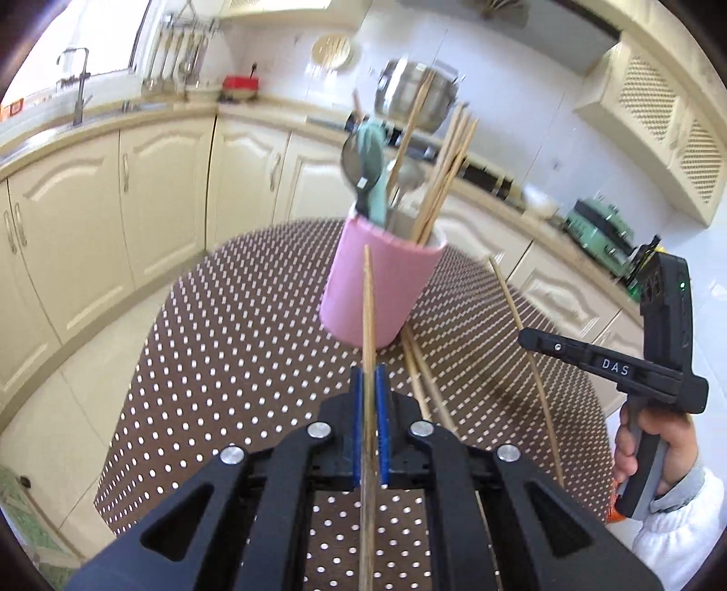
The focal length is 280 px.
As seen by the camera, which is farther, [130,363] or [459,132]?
[130,363]

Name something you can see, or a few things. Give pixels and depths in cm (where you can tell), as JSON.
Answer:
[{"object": "pink holder", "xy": [381, 290], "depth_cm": 19.5}, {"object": "steel pot", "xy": [412, 91]}, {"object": "sink tap", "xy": [82, 77]}, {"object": "teal spoon", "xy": [374, 181], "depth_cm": 19.6}, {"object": "brown dotted table", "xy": [236, 346], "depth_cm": 19.6}]

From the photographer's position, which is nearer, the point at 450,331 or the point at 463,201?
the point at 450,331

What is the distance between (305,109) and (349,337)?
139.9cm

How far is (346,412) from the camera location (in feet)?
0.301

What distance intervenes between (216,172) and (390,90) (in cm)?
73.1

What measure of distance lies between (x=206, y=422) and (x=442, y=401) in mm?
182

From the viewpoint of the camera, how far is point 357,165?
0.614 feet

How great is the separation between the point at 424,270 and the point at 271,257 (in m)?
0.177

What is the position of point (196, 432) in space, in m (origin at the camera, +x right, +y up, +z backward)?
(-0.105, -0.080, -0.137)

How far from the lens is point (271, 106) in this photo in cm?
98.2

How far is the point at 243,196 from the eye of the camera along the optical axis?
0.928 m

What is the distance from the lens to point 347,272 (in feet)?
0.649

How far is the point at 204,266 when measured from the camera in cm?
24.7

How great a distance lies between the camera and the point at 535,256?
25.44 inches

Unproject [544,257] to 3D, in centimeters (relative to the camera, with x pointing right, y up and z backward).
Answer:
(48.3, 12.5, -63.5)

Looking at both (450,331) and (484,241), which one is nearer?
(450,331)

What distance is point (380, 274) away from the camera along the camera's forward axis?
187mm
